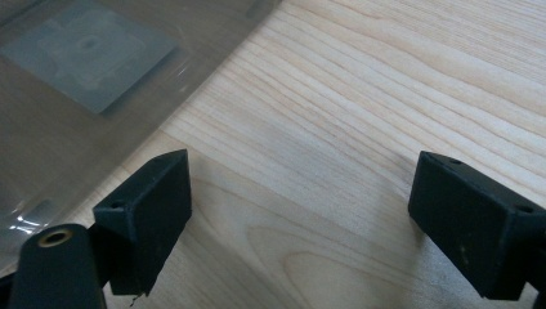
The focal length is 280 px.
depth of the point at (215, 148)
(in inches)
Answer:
About 4.5 in
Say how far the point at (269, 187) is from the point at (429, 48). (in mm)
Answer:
About 108 mm
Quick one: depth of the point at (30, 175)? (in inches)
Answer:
About 4.2 in
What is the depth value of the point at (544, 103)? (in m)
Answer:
About 0.122 m
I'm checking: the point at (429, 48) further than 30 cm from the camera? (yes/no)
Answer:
No
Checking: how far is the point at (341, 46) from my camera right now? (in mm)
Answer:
About 139 mm
